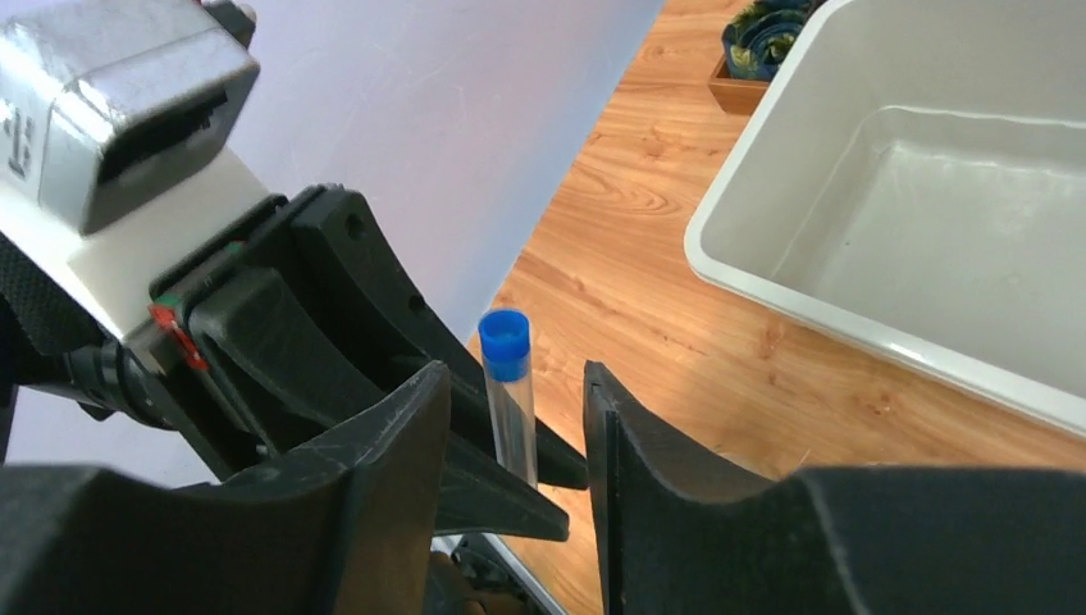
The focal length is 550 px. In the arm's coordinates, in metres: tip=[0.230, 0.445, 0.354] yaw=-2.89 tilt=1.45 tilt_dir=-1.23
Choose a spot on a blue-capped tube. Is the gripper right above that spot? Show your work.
Blue-capped tube: pixel (503, 326)
Spot straight below the gripper: (516, 376)
Offset right in the picture: about 0.008 m, ignoring height (the point only appears left of the landing spot because of the viewpoint)
Offset up in the picture: about 0.006 m
Picture right, in the arm's axes = (cos(yaw), sin(yaw)) = (cos(-2.89), sin(-2.89)) = (-0.969, -0.249)
Picture up, in the arm's axes = (-sin(yaw), cos(yaw)) = (0.249, -0.969)
Move = offset right * picture right + offset up * picture up = 0.008 * (-0.969, -0.249) + 0.006 * (0.249, -0.969) = (-0.006, -0.008) m
New position = tip + move = (0.230, 0.445) + (-0.006, -0.008) = (0.224, 0.437) m
Distance to move = sqrt((-0.006)^2 + (-0.008)^2) = 0.010 m
Lined up (within 0.02 m)? 0.010 < 0.02, so yes
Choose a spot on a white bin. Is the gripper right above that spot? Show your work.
White bin: pixel (888, 221)
Spot straight below the gripper: (516, 376)
Offset right in the picture: about 0.101 m
Offset up in the picture: about 0.215 m
Picture right, in the arm's axes = (cos(yaw), sin(yaw)) = (cos(-2.89), sin(-2.89)) = (-0.969, -0.249)
Picture up, in the arm's axes = (-sin(yaw), cos(yaw)) = (0.249, -0.969)
Move = offset right * picture right + offset up * picture up = 0.101 * (-0.969, -0.249) + 0.215 * (0.249, -0.969) = (-0.044, -0.233) m
New position = tip + move = (0.230, 0.445) + (-0.044, -0.233) = (0.186, 0.212) m
Distance to move = sqrt((-0.044)^2 + (-0.233)^2) = 0.237 m
Lined up (within 0.02 m)? 0.237 >= 0.02, so no
